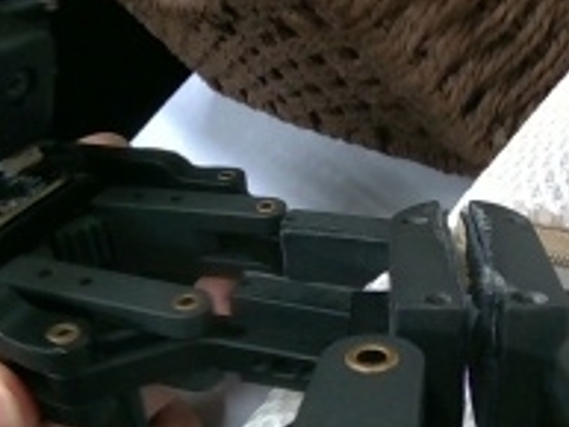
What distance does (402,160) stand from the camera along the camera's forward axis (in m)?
0.230

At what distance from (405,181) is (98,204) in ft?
0.340

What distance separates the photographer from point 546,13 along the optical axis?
0.168 m

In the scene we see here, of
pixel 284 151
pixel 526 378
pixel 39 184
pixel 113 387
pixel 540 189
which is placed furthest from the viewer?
pixel 284 151

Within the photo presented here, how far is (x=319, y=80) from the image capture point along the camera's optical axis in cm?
22.3

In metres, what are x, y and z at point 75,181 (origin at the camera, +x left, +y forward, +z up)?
(0.050, 0.171, 0.008)

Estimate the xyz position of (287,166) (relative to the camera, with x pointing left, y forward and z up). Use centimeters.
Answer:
(-0.3, 29.0, 2.1)

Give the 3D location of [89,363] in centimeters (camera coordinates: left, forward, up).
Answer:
(3.7, 13.4, -2.9)

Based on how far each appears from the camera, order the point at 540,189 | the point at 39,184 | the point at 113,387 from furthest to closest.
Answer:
1. the point at 39,184
2. the point at 113,387
3. the point at 540,189

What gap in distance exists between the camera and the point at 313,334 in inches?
5.21

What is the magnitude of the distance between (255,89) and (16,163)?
0.147 metres

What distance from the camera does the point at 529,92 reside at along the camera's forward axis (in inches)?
6.84

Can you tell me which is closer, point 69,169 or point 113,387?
point 113,387

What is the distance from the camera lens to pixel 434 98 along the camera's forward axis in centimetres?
16.5

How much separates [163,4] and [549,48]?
0.566ft

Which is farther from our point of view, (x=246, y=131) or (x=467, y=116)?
(x=246, y=131)

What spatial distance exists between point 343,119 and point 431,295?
0.552ft

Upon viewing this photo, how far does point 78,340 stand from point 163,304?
0.65 inches

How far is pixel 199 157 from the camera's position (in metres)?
0.373

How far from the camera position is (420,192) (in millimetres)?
215

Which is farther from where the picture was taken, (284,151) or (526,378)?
(284,151)

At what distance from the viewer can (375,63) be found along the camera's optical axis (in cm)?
16.9

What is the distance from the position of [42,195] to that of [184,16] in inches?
5.31
